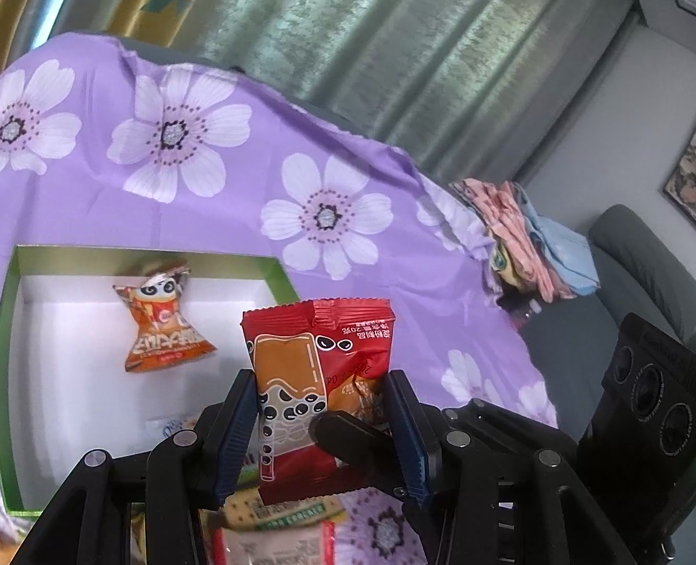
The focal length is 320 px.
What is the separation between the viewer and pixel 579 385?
64.0 centimetres

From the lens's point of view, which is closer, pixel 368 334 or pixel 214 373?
pixel 368 334

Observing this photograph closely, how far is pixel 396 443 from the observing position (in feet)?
0.30

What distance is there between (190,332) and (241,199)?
11.97 inches

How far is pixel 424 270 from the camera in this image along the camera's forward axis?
2.048ft

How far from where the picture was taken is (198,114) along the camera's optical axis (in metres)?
0.40

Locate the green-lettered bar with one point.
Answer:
(285, 506)

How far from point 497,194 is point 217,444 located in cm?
87.3

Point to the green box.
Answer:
(7, 355)

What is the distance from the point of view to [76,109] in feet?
0.97

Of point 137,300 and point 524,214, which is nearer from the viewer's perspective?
point 137,300

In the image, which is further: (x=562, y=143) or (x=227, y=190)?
(x=562, y=143)

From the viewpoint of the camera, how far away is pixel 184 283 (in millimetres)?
269

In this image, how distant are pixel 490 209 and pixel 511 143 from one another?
68.3 cm

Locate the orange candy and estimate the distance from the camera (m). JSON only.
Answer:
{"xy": [163, 327], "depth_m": 0.223}

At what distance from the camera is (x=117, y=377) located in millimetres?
207

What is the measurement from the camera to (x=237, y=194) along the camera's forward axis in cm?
47.9

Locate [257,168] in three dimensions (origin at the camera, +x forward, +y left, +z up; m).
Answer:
(0.478, 0.142, 0.184)

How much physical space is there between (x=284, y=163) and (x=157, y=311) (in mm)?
352

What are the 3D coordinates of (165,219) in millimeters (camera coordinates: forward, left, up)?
(382, 247, 90)

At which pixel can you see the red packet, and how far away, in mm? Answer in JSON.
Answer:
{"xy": [321, 381], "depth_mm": 114}

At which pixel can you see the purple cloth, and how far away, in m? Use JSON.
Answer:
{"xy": [170, 137], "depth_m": 0.391}
